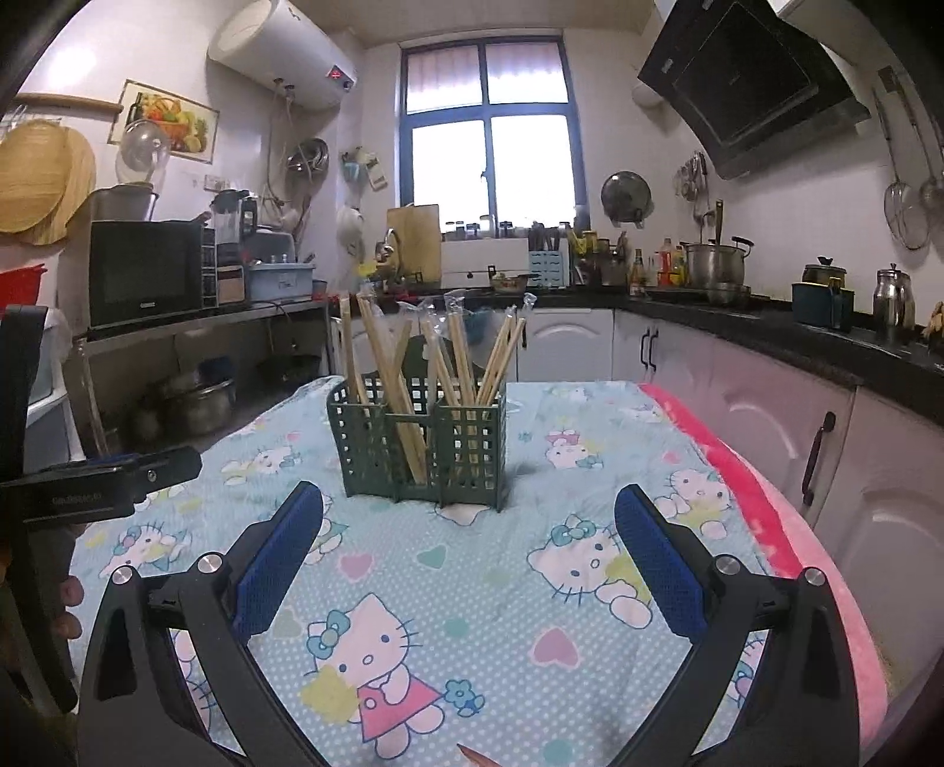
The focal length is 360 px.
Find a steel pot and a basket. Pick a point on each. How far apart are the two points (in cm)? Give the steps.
Steel pot: at (713, 265), depth ≈ 93.0 cm
Basket: at (466, 446), depth ≈ 33.4 cm
Offset across the image ≈ 91.1 cm
Depth offset = 93.0 − 33.4 = 59.6 cm
Total distance = √(offset across the image² + depth offset²) = √(91.1² + 59.6²) = 108.9 cm
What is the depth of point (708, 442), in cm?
41.9
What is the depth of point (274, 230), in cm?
133.8
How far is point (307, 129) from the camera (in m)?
1.545
